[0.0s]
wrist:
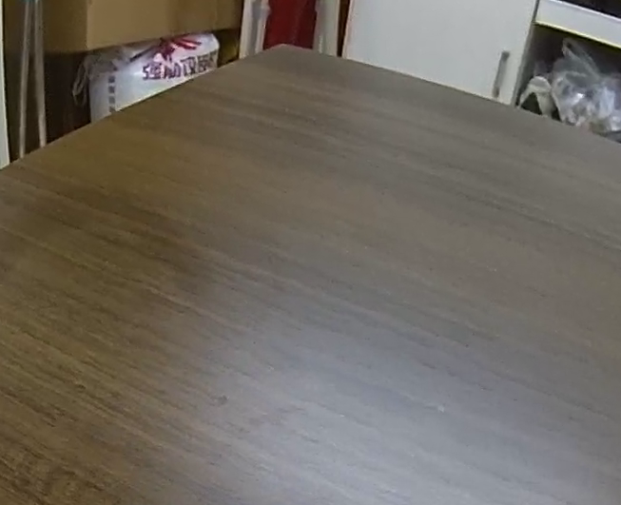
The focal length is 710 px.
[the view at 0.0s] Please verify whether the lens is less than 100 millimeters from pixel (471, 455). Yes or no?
no
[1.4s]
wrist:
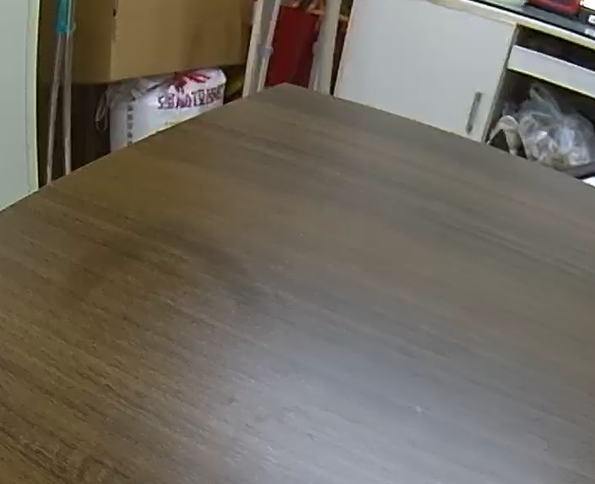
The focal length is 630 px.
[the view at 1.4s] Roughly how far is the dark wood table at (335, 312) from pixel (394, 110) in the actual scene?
1361 millimeters or so.
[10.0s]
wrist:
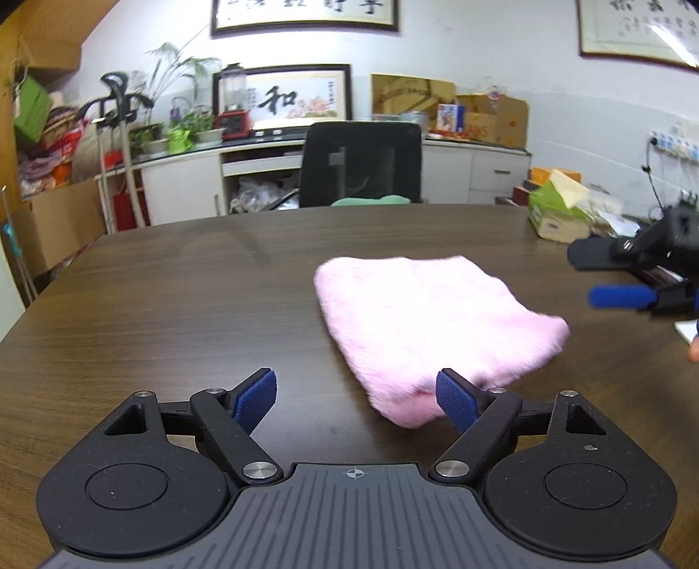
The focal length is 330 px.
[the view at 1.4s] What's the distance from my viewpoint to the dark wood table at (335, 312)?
Roughly 309 millimeters.
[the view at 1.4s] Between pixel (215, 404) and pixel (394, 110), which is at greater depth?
Pixel (394, 110), I'd say.
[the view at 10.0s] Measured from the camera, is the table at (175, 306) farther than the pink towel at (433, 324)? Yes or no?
yes
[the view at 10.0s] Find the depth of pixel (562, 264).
About 393 millimeters from the camera.
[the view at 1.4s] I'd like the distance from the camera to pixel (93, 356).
I'd say 263 millimeters.
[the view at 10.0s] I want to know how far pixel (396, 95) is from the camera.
1775 millimeters.
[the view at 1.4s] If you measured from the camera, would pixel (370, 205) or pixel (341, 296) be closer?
Looks like pixel (341, 296).
